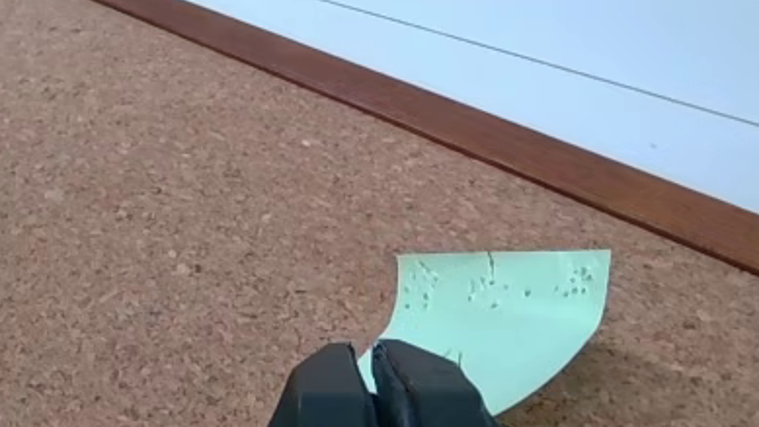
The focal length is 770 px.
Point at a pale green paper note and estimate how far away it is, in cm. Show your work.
Location: (512, 316)
Opposite edges: (383, 335), (594, 331)
Span in pixels = sqrt((594 - 383)^2 + (335 - 331)^2) = 211 px
Real span: about 4.2 cm
Distance from the camera = focal length * real span / span in pixels = 770 * 4.2 / 211 = 15.3 cm
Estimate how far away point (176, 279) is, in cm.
19.0
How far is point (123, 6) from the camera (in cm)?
29.3
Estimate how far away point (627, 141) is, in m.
0.220
